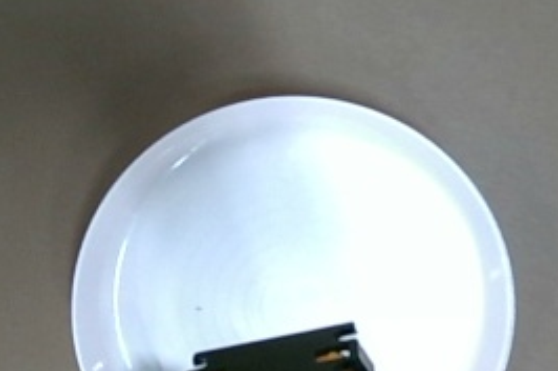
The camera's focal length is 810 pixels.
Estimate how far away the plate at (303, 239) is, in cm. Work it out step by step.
Actual size ≈ 18.5 cm
Edge pixels: (72, 290), (512, 290)
Apparent size = 512 - 72 = 440 px
Distance = focal length × actual size / apparent size = 810 × 18.5 / 440 = 34.1 cm
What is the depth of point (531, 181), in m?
0.358
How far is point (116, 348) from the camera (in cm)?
34.7
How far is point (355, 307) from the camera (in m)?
0.357
